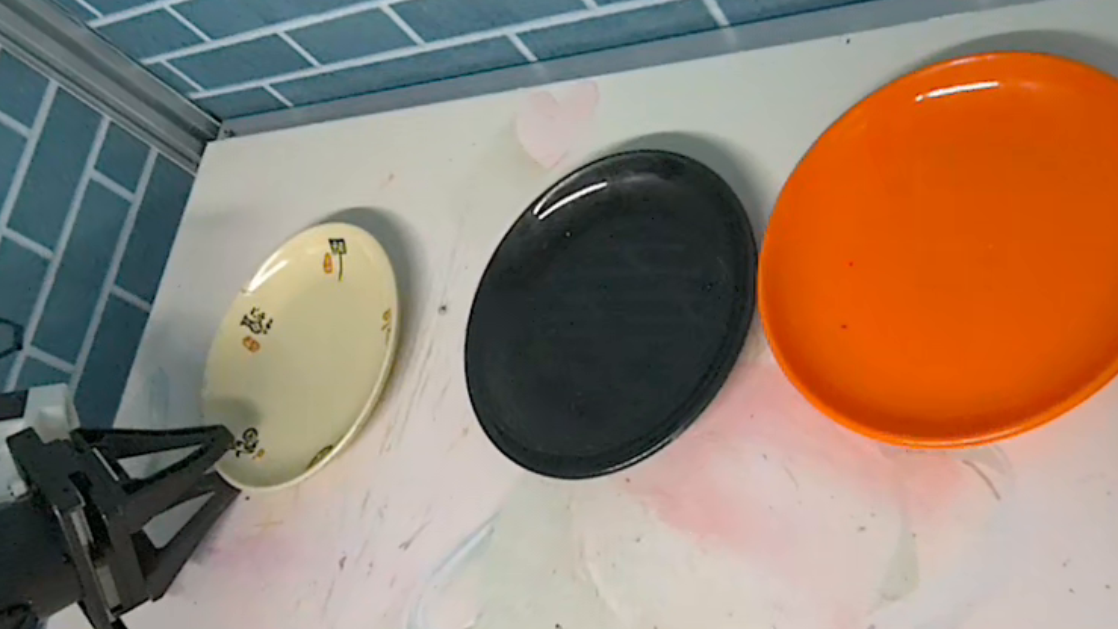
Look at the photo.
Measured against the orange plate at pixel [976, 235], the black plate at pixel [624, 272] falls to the left in the image.
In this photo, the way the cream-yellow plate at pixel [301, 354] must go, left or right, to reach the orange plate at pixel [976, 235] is right.
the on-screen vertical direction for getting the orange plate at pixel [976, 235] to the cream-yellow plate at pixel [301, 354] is down
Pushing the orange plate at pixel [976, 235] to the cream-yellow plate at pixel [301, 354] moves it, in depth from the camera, farther
